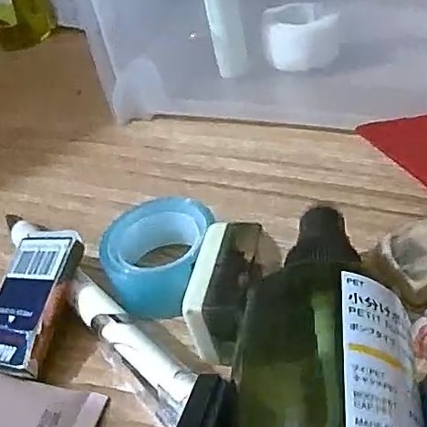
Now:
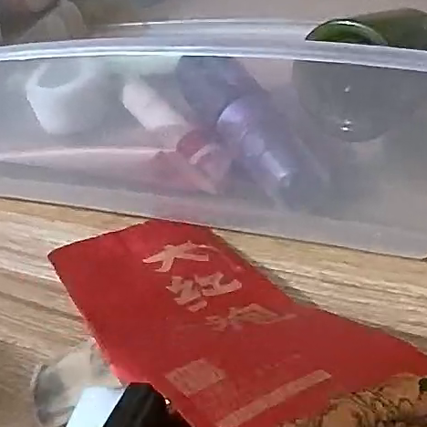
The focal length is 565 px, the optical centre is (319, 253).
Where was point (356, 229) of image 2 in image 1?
out of view
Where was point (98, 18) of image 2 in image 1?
out of view
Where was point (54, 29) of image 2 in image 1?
out of view
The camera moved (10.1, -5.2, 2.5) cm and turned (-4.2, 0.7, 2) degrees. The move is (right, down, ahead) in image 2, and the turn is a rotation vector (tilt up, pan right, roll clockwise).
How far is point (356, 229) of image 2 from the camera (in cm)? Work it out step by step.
Match in image 1: out of view, so can't triangulate
Estimated depth ≈ 17.3 cm
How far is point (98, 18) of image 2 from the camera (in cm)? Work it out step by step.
Match in image 1: out of view, so can't triangulate
Estimated depth ≈ 31.4 cm
